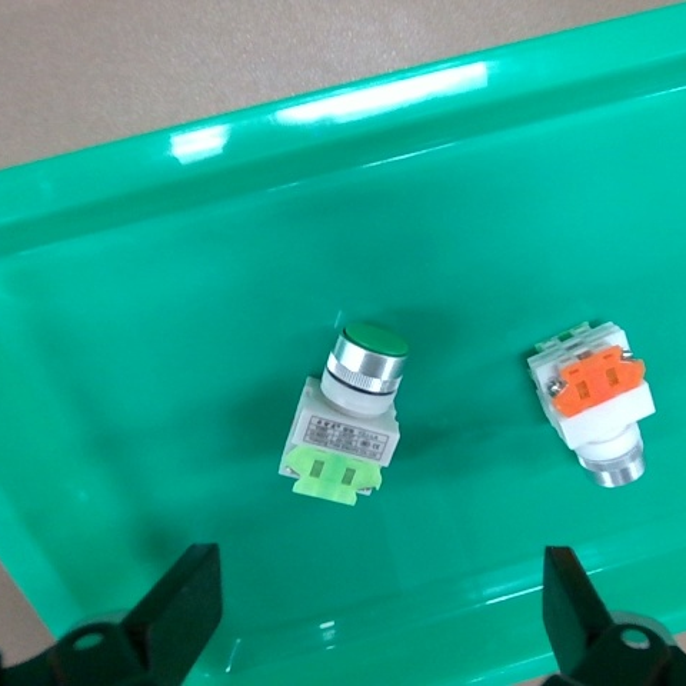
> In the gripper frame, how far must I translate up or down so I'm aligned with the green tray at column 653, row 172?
up by 125 millimeters
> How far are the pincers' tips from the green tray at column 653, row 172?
169 millimeters
